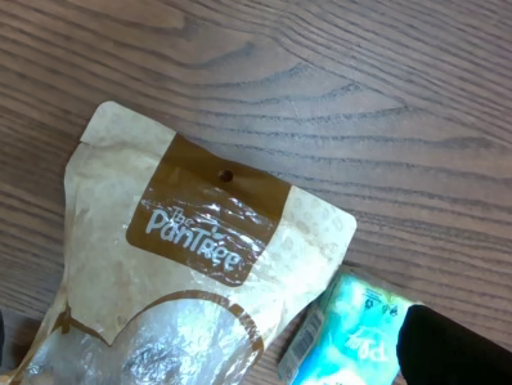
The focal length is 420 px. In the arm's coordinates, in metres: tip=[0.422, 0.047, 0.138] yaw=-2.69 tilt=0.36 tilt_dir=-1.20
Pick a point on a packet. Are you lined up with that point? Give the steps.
Packet: at (205, 246)
Spot straight below the gripper: (188, 218)
Offset right in the picture ≈ 0.009 m
Offset up in the picture ≈ -0.016 m
Picture right, in the arm's axes = (cos(yaw), sin(yaw)) = (cos(-2.69), sin(-2.69)) = (-0.900, -0.436)
Picture up, in the arm's axes = (-sin(yaw), cos(yaw)) = (0.436, -0.900)
Move = offset right × picture right + offset up × picture up = 0.009 × (-0.900, -0.436) + (-0.016) × (0.436, -0.900) = (-0.015, 0.010) m
Goal = tip + move = (0.422, 0.047) + (-0.015, 0.010) = (0.407, 0.057) m
Distance to move = √((-0.015)² + 0.010²) = 0.018 m
Lined up (within 0.02 m)? 0.018 < 0.02, so yes
